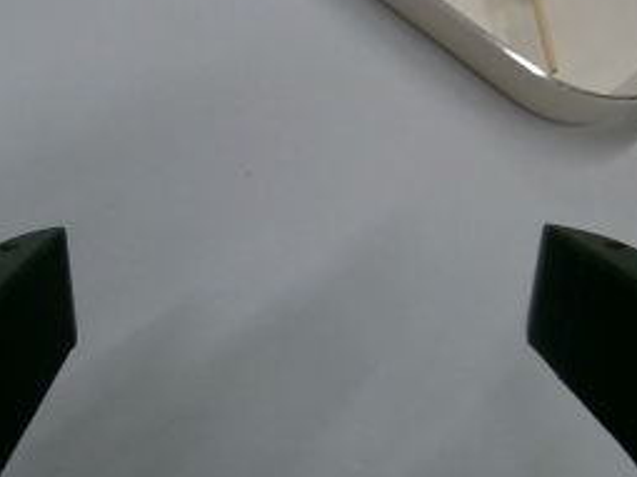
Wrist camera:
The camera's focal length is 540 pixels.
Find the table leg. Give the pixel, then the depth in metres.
No table leg in view, so I can't say.
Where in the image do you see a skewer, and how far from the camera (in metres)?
(538, 13), 0.21 m
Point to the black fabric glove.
No black fabric glove in view, so I can't say.
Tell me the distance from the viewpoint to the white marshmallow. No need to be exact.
I don't see a white marshmallow.
